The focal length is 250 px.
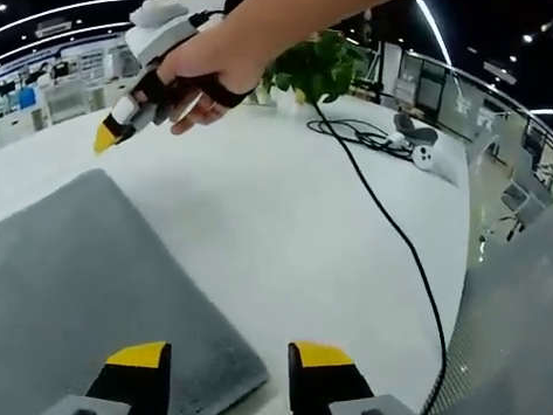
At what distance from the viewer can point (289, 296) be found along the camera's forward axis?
0.641ft

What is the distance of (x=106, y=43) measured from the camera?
13.070ft

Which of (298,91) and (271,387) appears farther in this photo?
(298,91)

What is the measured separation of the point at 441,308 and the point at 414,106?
7220mm

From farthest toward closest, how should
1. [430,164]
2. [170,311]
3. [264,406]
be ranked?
1. [430,164]
2. [170,311]
3. [264,406]

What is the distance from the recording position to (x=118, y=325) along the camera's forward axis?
142 mm

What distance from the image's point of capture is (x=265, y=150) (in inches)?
18.04

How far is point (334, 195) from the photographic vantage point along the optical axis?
348 mm

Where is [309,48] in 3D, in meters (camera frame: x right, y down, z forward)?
(0.106, -0.442, 0.586)

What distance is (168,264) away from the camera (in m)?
0.201

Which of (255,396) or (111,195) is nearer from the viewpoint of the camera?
(255,396)

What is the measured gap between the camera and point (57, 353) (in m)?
0.104

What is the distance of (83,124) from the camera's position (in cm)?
60.2

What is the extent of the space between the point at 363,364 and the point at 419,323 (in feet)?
0.253

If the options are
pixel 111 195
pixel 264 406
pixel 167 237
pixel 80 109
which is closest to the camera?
pixel 264 406

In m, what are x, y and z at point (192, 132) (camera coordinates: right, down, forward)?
(-0.181, -0.169, 0.512)

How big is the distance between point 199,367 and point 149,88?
254 millimetres

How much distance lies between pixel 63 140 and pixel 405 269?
2.590 ft

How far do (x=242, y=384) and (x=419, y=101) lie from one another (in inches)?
292.55

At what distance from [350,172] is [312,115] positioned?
42.9 centimetres

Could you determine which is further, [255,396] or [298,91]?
[298,91]

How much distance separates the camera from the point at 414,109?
5.700 metres

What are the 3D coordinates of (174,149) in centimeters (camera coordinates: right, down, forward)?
(-18.5, -11.2, 42.6)
